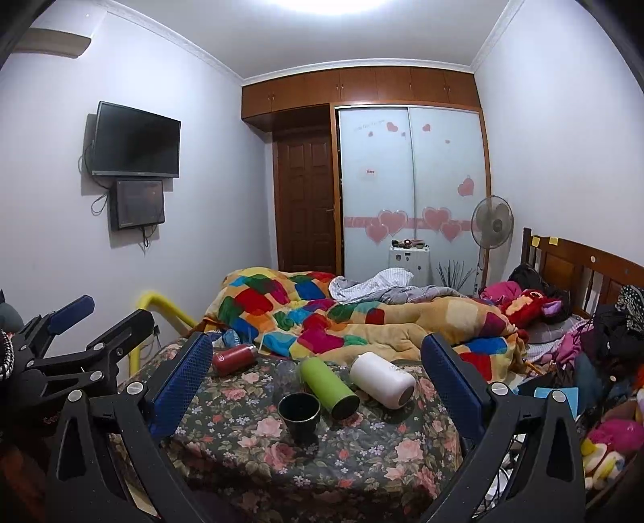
Q: Say whether the standing fan at x=492, y=220 sits closer to the lens than the dark cup at x=300, y=412 does.
Options: No | Yes
A: No
Q: Which is the far one, the white bottle at x=382, y=379 or the patchwork quilt at x=322, y=317?
Options: the white bottle | the patchwork quilt
A: the patchwork quilt
Q: Looking at this photo, is the green bottle at x=329, y=387 or point x=230, y=313 farther from where the picture was taken?
Options: point x=230, y=313 | the green bottle at x=329, y=387
A: point x=230, y=313
Q: Measure how far the green bottle at x=329, y=387 and the patchwork quilt at x=322, y=317 are from each other.
Options: 0.3 metres | 0.2 metres | 0.5 metres | 0.1 metres
A: 0.5 metres
Q: Is point x=426, y=214 more than 4.4 metres from where the picture was taken?
Options: No | Yes
A: No
Q: Work out how far point x=290, y=134 is from the camera's viewpoint.
Options: 1.4 metres | 12.4 metres | 2.9 metres | 6.0 metres
A: 2.9 metres
Q: Range to point x=270, y=180?
Options: 3.1 metres | 6.5 metres
A: 3.1 metres
